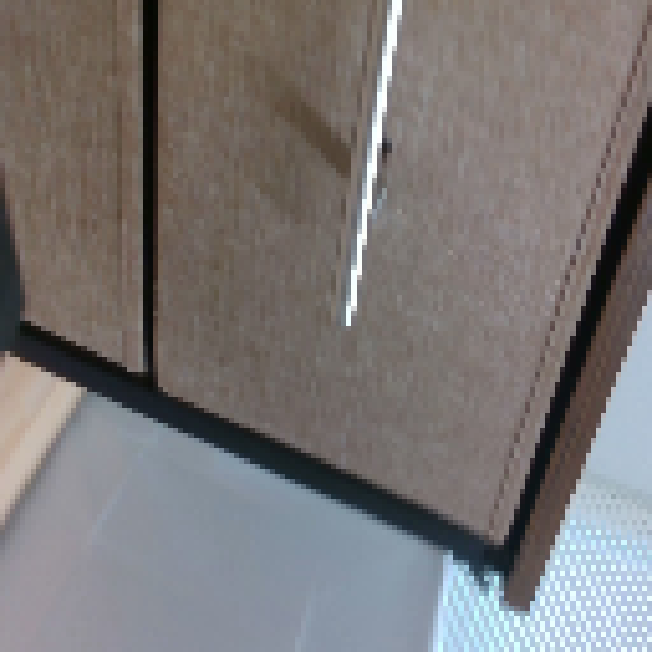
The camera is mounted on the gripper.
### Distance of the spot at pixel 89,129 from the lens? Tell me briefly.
About 301 millimetres.

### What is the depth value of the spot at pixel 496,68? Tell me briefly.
It's 243 millimetres away.

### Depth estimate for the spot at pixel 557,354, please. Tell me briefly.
Close to 281 millimetres.

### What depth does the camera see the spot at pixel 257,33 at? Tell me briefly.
Looks like 260 millimetres.

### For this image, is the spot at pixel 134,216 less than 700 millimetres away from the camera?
Yes

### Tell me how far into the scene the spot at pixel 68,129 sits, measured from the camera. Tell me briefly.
The spot at pixel 68,129 sits about 305 millimetres away.

